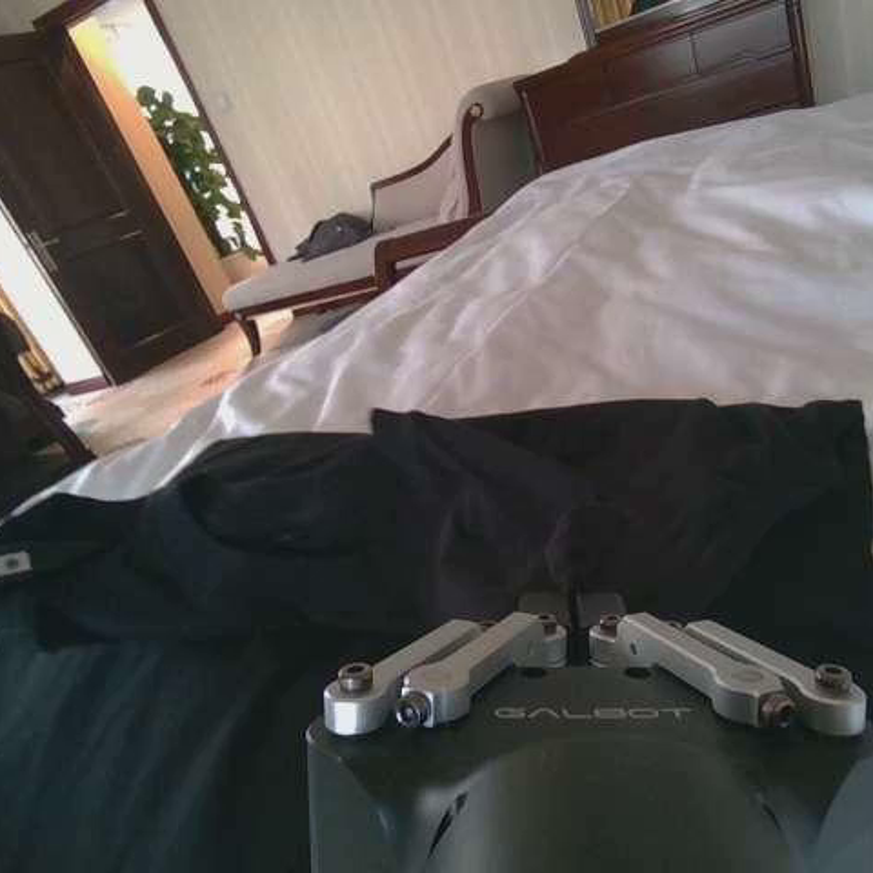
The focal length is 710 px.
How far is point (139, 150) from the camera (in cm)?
469.7
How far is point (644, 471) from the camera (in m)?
0.37
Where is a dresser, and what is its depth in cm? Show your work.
Position in the image: (690, 64)
Endpoints: (524, 108), (804, 37)
Span in the image = sqrt((804 - 524)**2 + (108 - 37)**2) = 289 px
Physical span ~ 115.0 cm
Depth = focal length * physical span / span in the image = 710 * 115.0 / 289 = 282.5 cm
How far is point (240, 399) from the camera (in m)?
0.77
